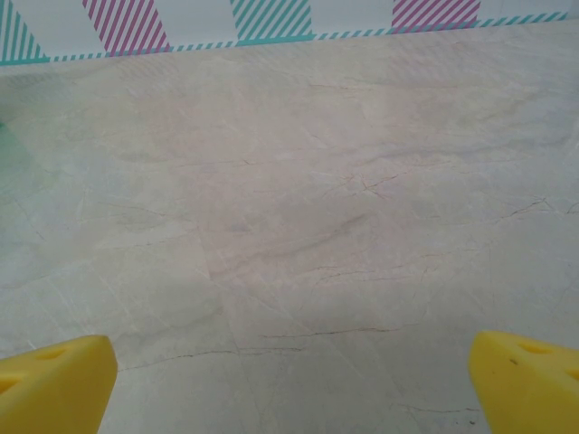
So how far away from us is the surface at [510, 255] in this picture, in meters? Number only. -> 0.183
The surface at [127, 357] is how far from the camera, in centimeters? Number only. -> 17.1
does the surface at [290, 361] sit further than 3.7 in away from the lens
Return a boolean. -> True
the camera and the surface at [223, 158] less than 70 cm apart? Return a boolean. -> True
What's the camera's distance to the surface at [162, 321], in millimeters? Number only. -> 182
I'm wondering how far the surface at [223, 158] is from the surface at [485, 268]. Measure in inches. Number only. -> 7.2
